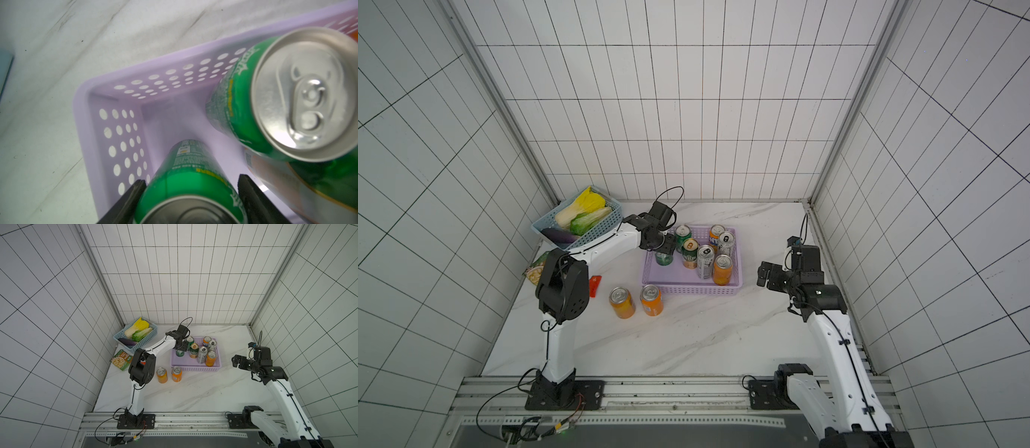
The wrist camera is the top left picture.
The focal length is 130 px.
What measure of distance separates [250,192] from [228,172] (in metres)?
0.098

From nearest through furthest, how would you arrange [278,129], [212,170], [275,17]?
[278,129]
[212,170]
[275,17]

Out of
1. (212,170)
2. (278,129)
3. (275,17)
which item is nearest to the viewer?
(278,129)

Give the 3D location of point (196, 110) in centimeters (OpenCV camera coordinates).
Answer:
(1.5, -0.2, 16.6)

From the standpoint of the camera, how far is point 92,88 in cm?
8.9

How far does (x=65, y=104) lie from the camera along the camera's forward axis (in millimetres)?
170

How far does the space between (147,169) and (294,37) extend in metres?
0.164

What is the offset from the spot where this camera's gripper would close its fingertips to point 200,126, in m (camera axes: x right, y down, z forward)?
(0.020, -0.032, 0.070)

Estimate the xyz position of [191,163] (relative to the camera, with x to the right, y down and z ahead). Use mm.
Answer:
(4, 30, 78)

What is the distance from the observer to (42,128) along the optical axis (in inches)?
6.75

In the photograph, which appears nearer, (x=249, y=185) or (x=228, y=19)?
(x=249, y=185)

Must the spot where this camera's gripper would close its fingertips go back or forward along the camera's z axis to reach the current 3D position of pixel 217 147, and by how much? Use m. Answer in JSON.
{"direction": "forward", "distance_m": 0.070}

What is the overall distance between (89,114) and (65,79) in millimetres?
132

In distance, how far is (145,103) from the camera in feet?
0.543

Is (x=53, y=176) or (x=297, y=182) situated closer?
(x=297, y=182)

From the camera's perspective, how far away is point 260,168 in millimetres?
121

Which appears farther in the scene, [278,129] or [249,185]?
[249,185]

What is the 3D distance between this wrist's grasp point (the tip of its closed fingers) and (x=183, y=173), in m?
0.032

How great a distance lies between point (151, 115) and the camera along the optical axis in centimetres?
16.7

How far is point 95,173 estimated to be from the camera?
0.088 meters

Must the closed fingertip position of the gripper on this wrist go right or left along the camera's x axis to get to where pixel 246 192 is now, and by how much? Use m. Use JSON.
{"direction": "right", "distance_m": 0.037}

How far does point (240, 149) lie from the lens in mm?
165

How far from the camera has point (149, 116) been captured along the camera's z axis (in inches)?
6.57

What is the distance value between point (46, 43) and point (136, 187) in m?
0.226

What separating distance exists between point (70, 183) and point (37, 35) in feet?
0.634

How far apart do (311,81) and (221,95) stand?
0.040m

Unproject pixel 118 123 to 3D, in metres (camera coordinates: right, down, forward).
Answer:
(-0.062, 0.010, 0.118)
